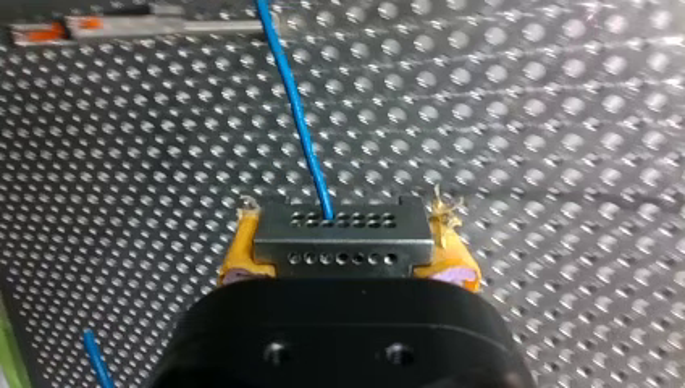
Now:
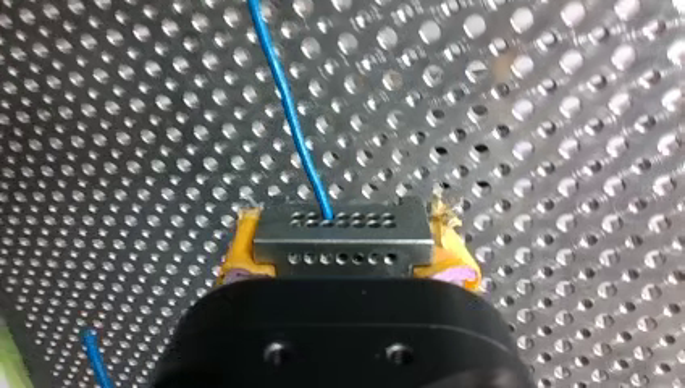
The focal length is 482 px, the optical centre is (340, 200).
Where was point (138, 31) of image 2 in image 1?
[171, 224]
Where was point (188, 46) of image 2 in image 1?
[204, 239]
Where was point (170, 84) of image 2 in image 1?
[188, 259]
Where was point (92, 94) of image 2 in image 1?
[133, 254]
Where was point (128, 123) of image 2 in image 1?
[155, 277]
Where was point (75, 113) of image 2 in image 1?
[118, 264]
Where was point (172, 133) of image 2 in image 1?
[185, 288]
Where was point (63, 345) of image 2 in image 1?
out of view
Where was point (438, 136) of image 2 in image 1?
hidden
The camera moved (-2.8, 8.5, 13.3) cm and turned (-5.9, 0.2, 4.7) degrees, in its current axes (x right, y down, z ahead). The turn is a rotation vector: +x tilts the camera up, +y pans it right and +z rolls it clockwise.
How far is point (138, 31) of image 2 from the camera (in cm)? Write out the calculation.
In image 1: (171, 224)
Lens distortion: small
With the camera's turn undone = (171, 224) rotated by (5.9, -0.2, -4.7) degrees = (170, 188)
Disparity in y = 188 − 31 = 157 px
Pixels from centre = 188 − 200 = -12 px
Depth = (focal length × move down − pixels from centre × move ahead) ÷ disparity = (482 × 8.5 − (-12) × 13.3) ÷ 157 = (4097 − (-159.6)) ÷ 157 = 4256.6 ÷ 157 = 27.1 cm
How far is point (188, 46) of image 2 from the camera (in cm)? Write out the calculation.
In image 1: (204, 239)
Lens distortion: small
With the camera's turn undone = (204, 239) rotated by (5.9, -0.2, -4.7) degrees = (204, 200)
Disparity in y = 200 − 46 = 154 px
Pixels from centre = 200 − 200 = 0 px
Depth = (focal length × move down − pixels from centre × move ahead) ÷ disparity = (482 × 8.5 − 0 × 13.3) ÷ 154 = (4097 − 0) ÷ 154 = 4097 ÷ 154 = 26.6 cm
